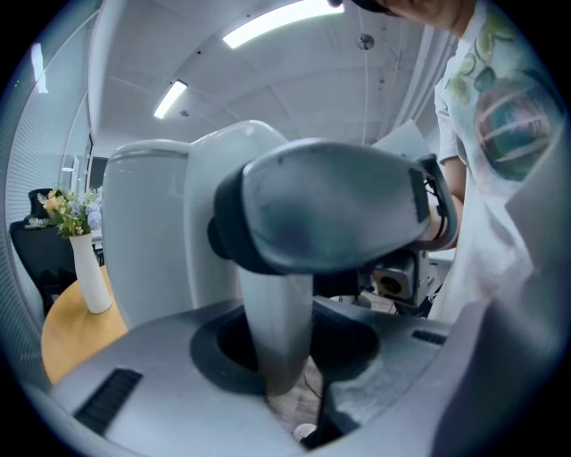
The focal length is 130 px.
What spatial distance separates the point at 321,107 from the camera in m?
2.334

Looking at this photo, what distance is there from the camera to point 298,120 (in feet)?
9.449

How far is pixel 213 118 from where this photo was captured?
2.693 meters

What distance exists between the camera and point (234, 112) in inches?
102.57

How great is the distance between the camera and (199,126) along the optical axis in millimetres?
2874

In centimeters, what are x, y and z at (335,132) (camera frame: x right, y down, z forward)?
(143.5, -262.1, 311.5)

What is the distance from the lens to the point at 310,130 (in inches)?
126.57

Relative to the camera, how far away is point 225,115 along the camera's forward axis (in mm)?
2670

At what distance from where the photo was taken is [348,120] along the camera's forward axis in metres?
2.542

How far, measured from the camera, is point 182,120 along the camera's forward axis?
2413 millimetres
